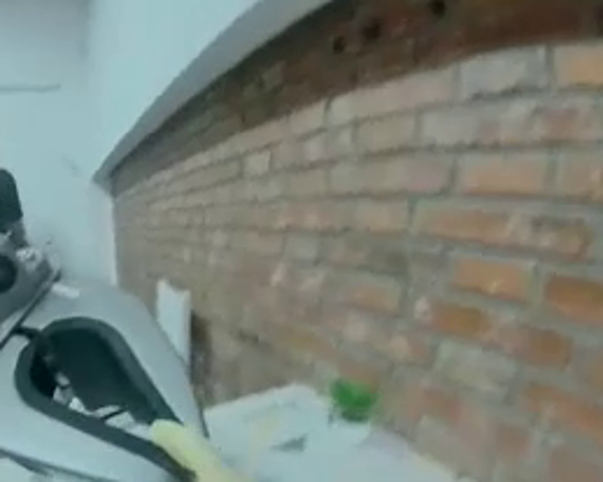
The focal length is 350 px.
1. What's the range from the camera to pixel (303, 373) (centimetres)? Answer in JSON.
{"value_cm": 68}
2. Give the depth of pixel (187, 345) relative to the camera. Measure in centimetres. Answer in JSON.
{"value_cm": 103}
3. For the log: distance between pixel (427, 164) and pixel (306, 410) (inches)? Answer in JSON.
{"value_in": 17}
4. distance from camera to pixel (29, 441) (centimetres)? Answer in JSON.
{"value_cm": 9}
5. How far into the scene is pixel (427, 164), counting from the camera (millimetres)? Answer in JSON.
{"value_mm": 484}
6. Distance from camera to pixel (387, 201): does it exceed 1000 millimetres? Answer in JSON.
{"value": false}
